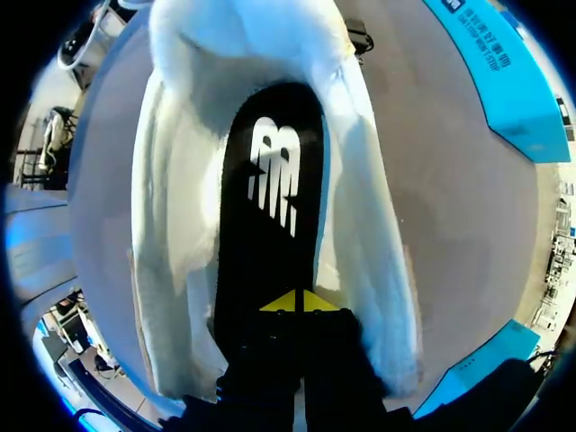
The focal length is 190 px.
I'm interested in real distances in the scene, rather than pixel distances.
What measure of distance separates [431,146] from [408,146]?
0.101 ft

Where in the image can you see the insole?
[270,207]

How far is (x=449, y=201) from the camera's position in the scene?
145 millimetres

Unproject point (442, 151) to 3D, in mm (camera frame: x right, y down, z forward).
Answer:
(139, -69, 139)

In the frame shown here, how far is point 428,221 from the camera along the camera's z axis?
0.145 metres

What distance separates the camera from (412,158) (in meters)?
0.138

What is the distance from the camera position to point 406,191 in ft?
0.462

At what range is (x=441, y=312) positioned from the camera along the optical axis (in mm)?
160

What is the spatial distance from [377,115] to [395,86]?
46mm

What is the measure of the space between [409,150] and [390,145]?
0.020m

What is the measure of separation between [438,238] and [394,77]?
16.3 centimetres

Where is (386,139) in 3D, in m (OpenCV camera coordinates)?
(0.071, -0.067, 0.135)

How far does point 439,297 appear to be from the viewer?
15.7 cm

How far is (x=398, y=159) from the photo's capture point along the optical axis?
138 millimetres

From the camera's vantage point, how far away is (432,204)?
0.472ft
